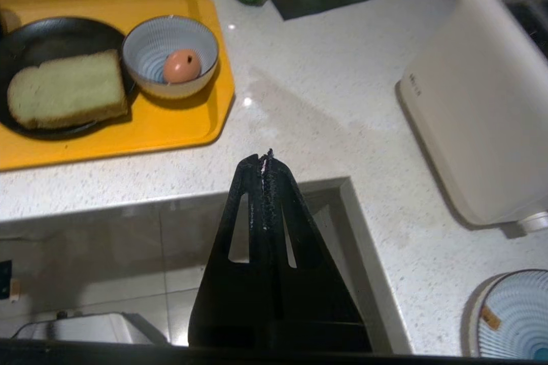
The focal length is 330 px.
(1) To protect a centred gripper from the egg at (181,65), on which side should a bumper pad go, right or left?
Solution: left
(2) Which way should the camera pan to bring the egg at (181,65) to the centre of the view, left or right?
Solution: left
